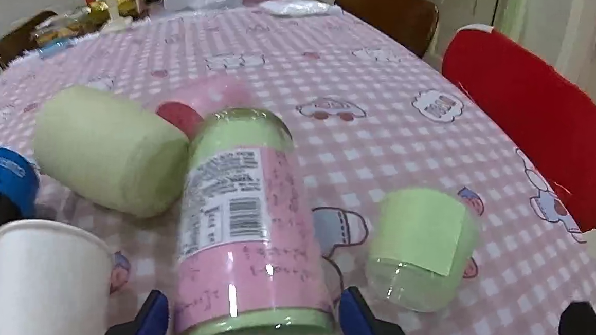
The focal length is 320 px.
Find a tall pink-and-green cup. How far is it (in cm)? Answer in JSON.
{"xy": [245, 229], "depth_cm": 12.1}
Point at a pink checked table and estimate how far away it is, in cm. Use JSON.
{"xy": [378, 86], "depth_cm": 35.1}
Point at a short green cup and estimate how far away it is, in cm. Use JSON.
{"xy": [422, 250], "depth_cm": 13.2}
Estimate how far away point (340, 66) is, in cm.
38.8
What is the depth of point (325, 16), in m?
0.587
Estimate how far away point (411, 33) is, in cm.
58.5
